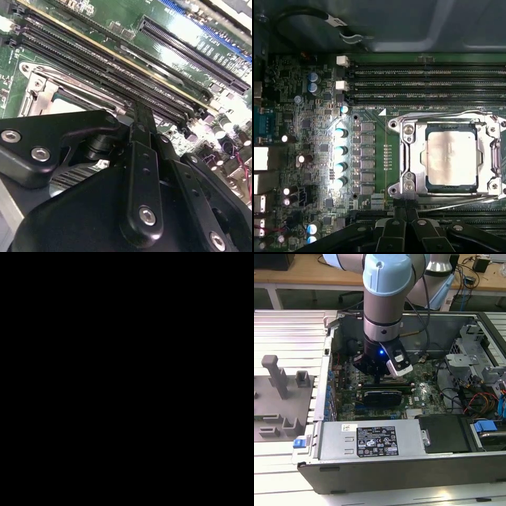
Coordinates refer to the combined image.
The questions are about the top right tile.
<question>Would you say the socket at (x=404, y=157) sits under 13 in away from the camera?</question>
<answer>yes</answer>
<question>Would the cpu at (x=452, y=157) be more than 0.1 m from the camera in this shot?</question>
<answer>yes</answer>
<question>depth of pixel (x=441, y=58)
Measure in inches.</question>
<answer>Pixel (x=441, y=58) sits about 7.1 in away.</answer>
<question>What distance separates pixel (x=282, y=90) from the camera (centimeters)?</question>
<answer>Estimated at 18.9 cm.</answer>
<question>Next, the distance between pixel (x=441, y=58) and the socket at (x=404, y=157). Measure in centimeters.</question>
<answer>approx 9.3 cm</answer>
